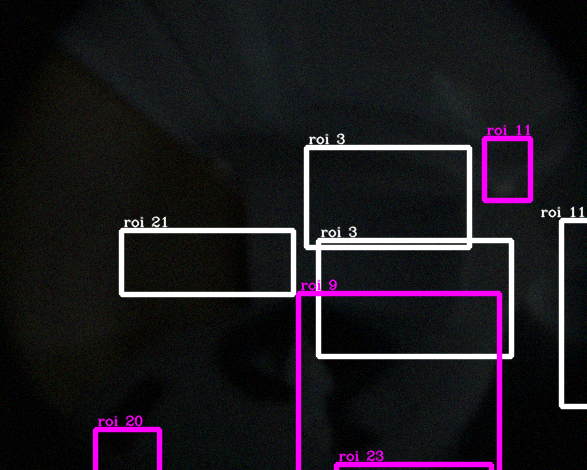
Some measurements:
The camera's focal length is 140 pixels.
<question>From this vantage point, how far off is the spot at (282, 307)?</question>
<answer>3.3 inches</answer>
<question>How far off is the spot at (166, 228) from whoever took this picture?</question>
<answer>1.9 inches</answer>
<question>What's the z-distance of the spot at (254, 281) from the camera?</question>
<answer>3.4 inches</answer>
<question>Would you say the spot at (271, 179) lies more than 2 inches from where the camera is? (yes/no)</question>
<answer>yes</answer>
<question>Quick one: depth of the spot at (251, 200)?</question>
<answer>3.3 inches</answer>
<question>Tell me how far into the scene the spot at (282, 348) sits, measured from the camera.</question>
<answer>3.0 inches</answer>
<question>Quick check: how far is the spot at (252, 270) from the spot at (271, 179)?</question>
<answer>2.6 inches</answer>
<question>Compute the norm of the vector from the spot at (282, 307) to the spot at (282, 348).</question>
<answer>1.1 inches</answer>
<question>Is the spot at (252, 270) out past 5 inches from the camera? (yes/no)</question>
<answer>no</answer>
